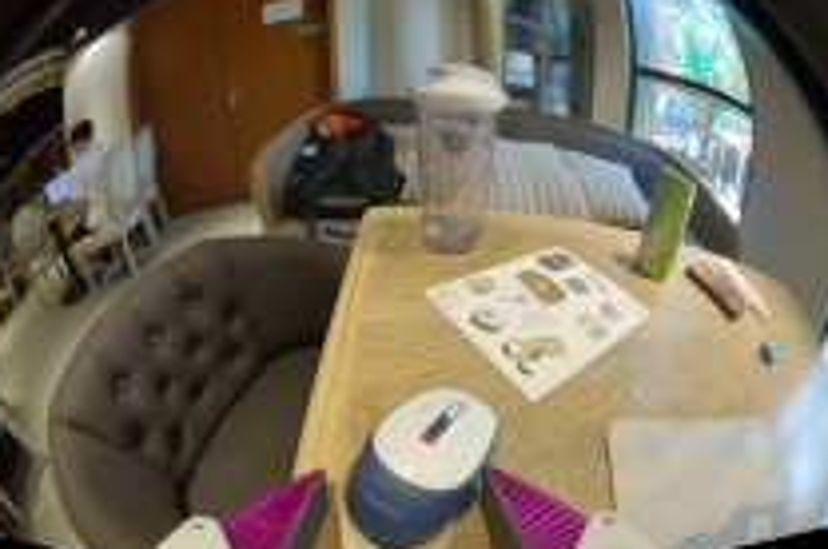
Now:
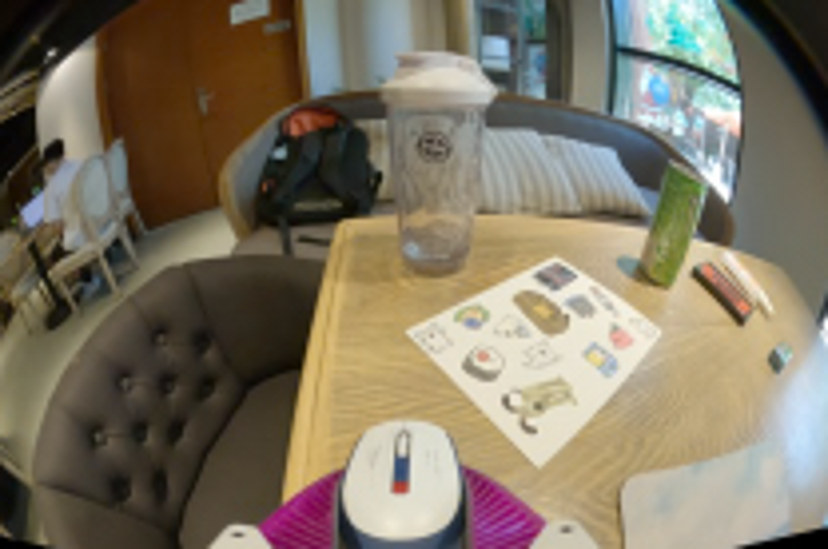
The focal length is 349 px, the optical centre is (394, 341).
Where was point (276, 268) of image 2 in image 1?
[305, 250]
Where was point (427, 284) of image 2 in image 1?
[443, 259]
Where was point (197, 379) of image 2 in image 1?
[222, 345]
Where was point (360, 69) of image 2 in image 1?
[388, 77]
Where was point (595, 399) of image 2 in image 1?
[584, 355]
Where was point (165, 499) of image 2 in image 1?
[178, 453]
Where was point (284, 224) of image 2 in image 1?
[311, 217]
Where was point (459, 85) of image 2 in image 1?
[477, 93]
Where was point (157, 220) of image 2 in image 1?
[181, 209]
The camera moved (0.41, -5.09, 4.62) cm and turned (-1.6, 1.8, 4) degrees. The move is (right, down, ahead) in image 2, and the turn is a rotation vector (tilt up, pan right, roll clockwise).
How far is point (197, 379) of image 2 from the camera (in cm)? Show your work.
Same point in image 1: (222, 345)
Lens distortion: too large to triangulate
Depth ≈ 51.5 cm
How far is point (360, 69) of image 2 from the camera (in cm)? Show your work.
Same point in image 1: (388, 77)
Lens distortion: too large to triangulate
Depth ≈ 197.1 cm
